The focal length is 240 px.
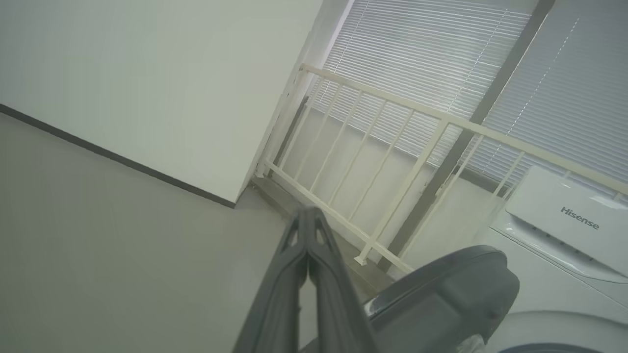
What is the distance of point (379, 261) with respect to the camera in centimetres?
131.3

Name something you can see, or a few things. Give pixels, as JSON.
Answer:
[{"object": "white wall", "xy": [147, 88]}, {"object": "cream railing", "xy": [392, 162]}]
